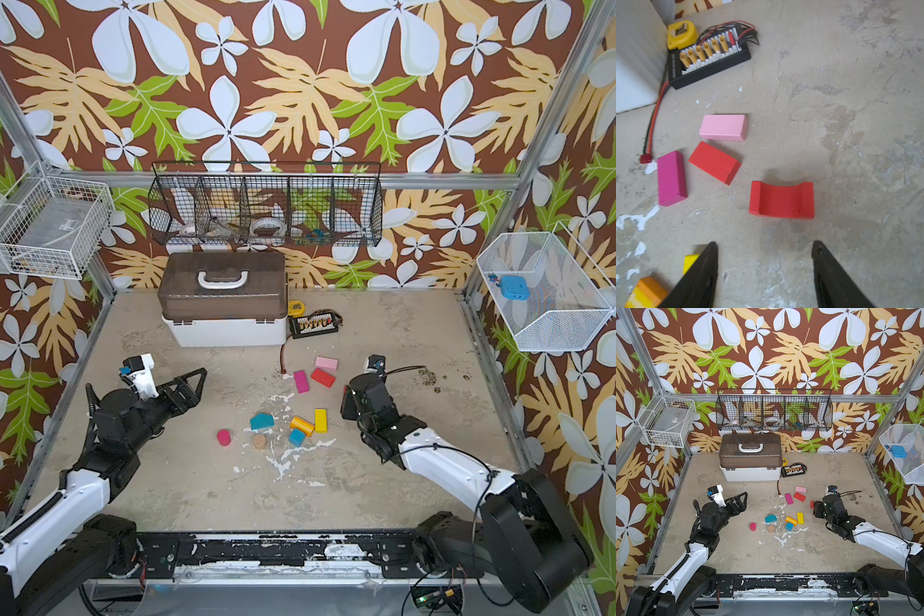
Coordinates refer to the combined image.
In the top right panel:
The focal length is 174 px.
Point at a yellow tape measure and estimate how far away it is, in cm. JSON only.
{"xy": [682, 33], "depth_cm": 31.4}
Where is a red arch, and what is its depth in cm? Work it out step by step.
Location: (781, 199)
Endpoints: (749, 199), (814, 201)
Span in the image = √((814 - 749)² + (201 - 199)²) = 65 px
Actual span ≈ 6.0 cm
Depth = focal length × actual span / span in the image = 174 × 6.0 / 65 = 16.1 cm
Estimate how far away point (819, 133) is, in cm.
21.0
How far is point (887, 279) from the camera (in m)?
0.15
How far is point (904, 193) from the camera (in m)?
0.17
